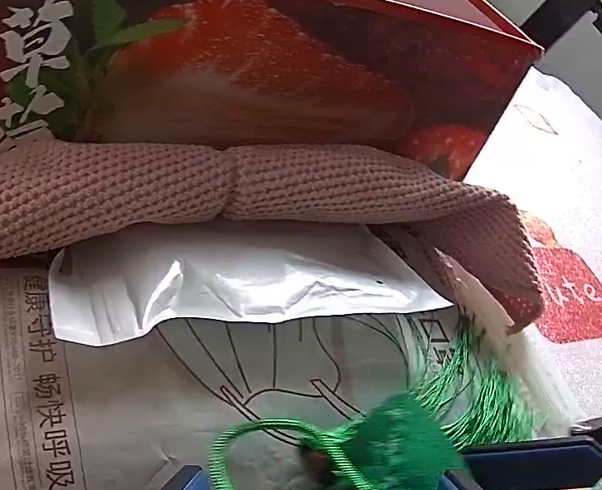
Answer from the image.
### The open red strawberry box at (x=201, y=62) and the point at (x=91, y=72): distance, in m? Just the number.
0.046

### The point at (x=319, y=145) and the smaller white pouch at (x=235, y=287): distance, in m? Just the number.
0.095

### The white plastic package at (x=100, y=403) and the folded pinkish-brown knit cloth at (x=186, y=205): distance, in m? Just the number.
0.083

### The point at (x=292, y=458) and the point at (x=225, y=246): distance, in m? Just the number.
0.088

### The point at (x=123, y=176) and the point at (x=575, y=439): distance, in m? Just the number.
0.186

### depth of the point at (x=254, y=120)
[m] Just the number.
0.281

### How much farther away does the open red strawberry box at (x=201, y=62) sit than the white plastic package at (x=100, y=403), in m? Just the number.
0.057

### Say which is nearer to the lens: the point at (x=319, y=145) or the smaller white pouch at (x=235, y=287).
smaller white pouch at (x=235, y=287)

